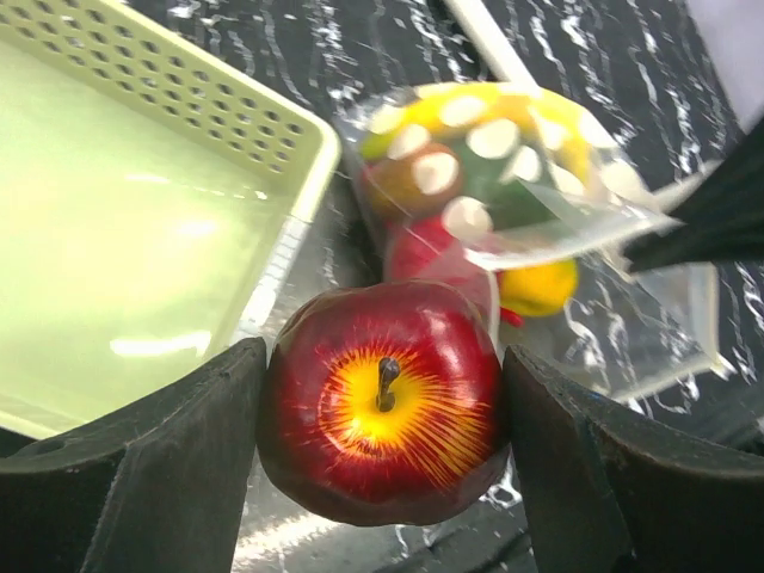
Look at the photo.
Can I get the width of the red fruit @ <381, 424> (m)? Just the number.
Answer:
0.060
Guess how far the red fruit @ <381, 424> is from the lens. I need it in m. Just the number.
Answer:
0.124
